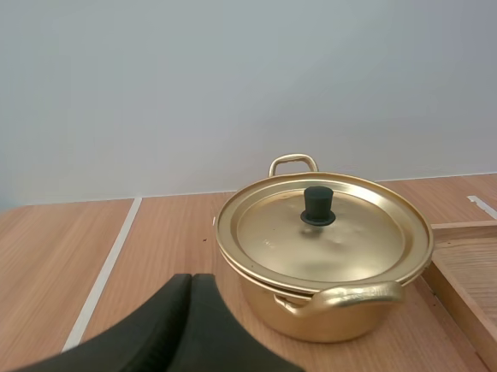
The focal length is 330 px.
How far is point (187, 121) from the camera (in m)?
0.43
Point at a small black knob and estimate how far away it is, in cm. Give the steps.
Pixel: (317, 214)
Edges: (317, 186), (317, 225)
Apparent size = 225 - 186 = 39 px
True size: about 3.1 cm
Distance from the camera = focal length * true size / apparent size = 330 * 3.1 / 39 = 26.2 cm
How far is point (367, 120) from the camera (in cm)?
43.1
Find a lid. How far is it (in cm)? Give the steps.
Pixel: (307, 233)
Edges: (232, 197), (419, 273)
Apparent size = sqrt((419 - 232)^2 + (273 - 197)^2) = 202 px
True size: about 17.1 cm
Distance from the camera = focal length * true size / apparent size = 330 * 17.1 / 202 = 27.9 cm
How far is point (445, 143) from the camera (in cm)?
44.9
